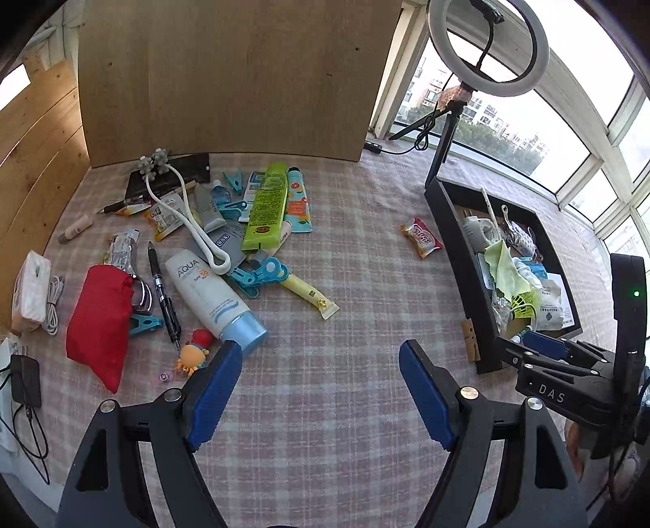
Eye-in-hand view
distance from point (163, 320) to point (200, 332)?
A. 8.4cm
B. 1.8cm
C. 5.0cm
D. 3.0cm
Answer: C. 5.0cm
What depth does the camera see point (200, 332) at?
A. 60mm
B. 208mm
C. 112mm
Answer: B. 208mm
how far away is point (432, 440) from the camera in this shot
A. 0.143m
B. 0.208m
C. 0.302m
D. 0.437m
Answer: B. 0.208m
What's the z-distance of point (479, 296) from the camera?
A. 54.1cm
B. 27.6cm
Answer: B. 27.6cm
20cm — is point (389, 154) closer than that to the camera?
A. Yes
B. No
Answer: B. No
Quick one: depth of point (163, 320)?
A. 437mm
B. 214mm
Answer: B. 214mm
